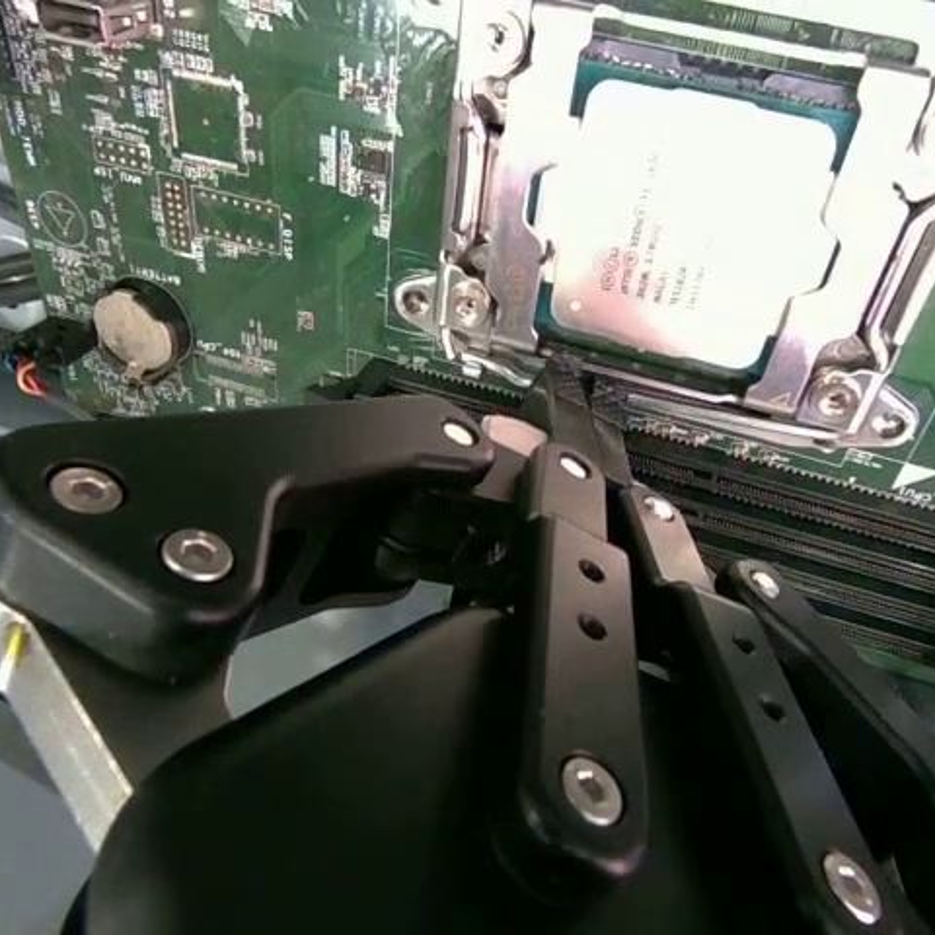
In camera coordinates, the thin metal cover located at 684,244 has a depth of 13 centimetres.
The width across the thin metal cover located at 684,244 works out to 5 centimetres.
